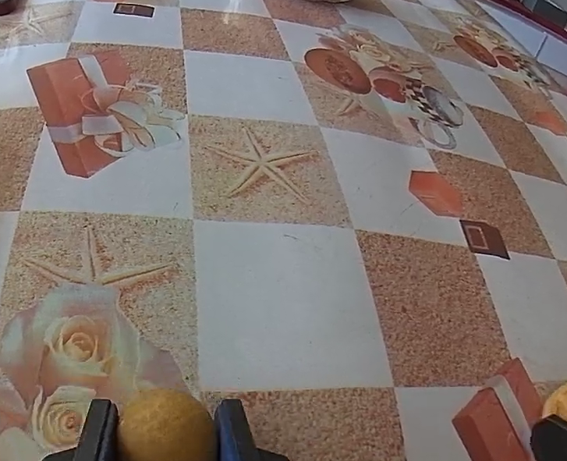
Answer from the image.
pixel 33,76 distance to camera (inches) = 8
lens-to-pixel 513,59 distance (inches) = 16
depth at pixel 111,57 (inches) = 9
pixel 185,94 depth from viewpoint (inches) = 9
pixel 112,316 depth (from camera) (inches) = 5
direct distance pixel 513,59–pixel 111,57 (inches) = 15
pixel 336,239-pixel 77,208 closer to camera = pixel 77,208
